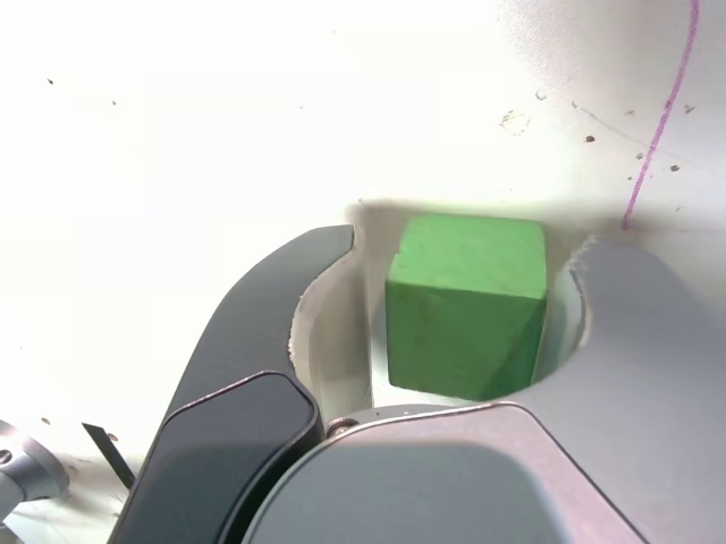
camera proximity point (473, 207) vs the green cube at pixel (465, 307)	The green cube at pixel (465, 307).
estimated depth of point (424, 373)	4.7 inches.
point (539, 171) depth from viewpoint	4.9 inches.
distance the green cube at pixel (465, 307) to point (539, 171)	1.9 inches.
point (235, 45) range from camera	5.1 inches.
